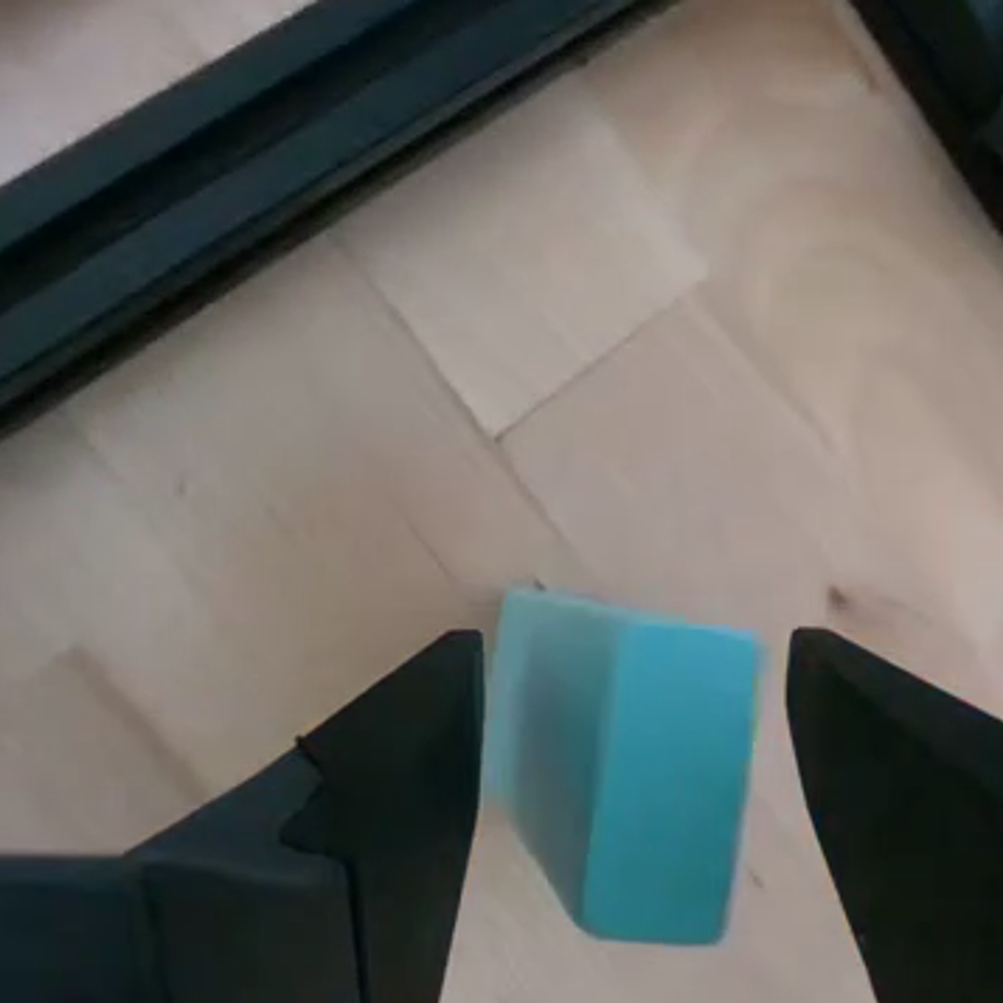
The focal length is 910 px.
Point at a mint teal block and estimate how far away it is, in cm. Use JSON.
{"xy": [625, 686], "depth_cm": 7.8}
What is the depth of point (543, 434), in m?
0.137
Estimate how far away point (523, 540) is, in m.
0.136
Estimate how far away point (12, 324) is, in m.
0.104
